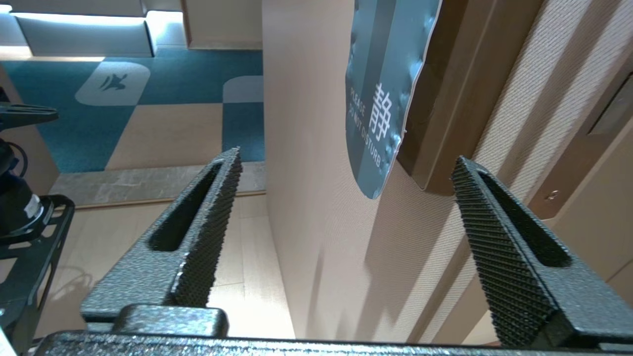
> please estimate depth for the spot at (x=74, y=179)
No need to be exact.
144 centimeters.
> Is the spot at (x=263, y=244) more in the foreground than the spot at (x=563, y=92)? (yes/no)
No.
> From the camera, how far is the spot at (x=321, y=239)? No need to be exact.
54 centimeters.
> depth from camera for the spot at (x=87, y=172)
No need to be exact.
148 centimeters.
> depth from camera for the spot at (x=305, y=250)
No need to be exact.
68 centimeters.
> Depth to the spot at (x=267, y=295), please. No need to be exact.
105 centimeters.
